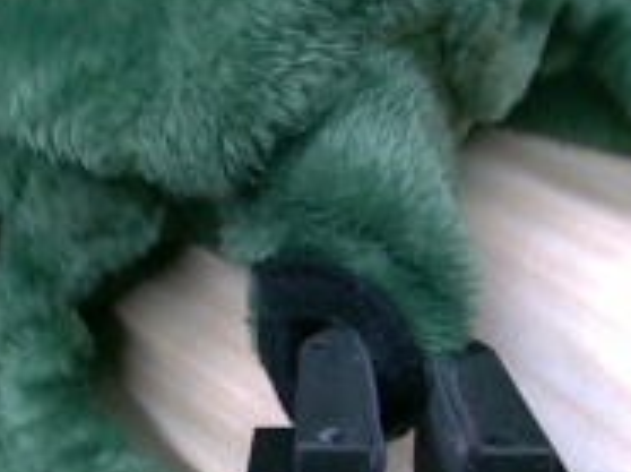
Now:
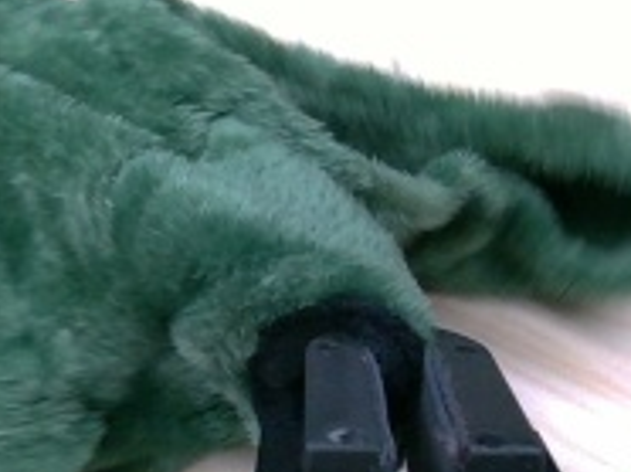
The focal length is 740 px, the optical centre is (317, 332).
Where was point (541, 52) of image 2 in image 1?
out of view
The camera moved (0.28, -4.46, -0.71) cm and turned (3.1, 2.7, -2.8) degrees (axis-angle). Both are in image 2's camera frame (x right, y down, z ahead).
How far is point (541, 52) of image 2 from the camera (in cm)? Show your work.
Same point in image 1: out of view, so can't triangulate
Depth ≈ 27.7 cm
